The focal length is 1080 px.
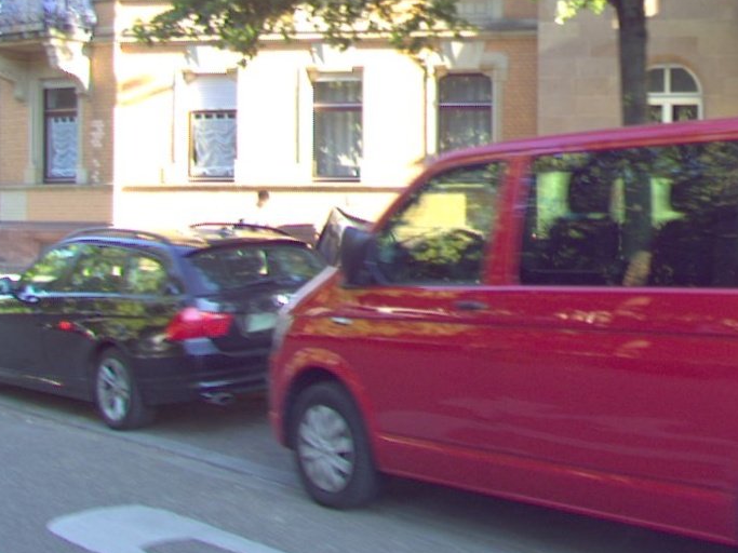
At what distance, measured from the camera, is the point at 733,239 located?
3910 millimetres

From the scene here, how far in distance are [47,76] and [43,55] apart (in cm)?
44

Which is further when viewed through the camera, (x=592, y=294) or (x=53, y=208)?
(x=53, y=208)

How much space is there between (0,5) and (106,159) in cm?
442

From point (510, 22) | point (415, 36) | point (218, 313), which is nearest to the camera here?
point (218, 313)

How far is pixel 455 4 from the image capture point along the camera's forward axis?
1667 cm

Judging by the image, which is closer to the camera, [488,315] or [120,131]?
[488,315]

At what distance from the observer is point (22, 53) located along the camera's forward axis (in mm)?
23401

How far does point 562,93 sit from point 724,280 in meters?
16.0

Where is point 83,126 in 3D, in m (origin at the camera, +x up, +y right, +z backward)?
(2.94, -5.54, -22.84)

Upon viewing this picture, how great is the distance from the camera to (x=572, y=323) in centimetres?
448

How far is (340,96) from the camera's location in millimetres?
21570

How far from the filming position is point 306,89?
2124 cm

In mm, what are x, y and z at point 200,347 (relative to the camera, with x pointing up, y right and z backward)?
(-460, -1107, -7819)

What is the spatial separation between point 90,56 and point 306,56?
4.54 meters

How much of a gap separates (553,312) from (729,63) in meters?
15.4

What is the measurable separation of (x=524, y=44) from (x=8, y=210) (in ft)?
37.8

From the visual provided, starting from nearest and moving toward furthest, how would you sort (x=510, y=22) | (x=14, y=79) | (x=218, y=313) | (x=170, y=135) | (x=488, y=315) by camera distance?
1. (x=488, y=315)
2. (x=218, y=313)
3. (x=510, y=22)
4. (x=170, y=135)
5. (x=14, y=79)

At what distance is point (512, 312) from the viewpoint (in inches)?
187

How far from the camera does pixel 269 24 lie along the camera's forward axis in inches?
638

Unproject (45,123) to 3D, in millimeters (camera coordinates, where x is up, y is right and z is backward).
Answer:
(3137, -6561, -24039)

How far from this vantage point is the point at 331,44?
1685 centimetres

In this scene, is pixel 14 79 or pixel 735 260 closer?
pixel 735 260
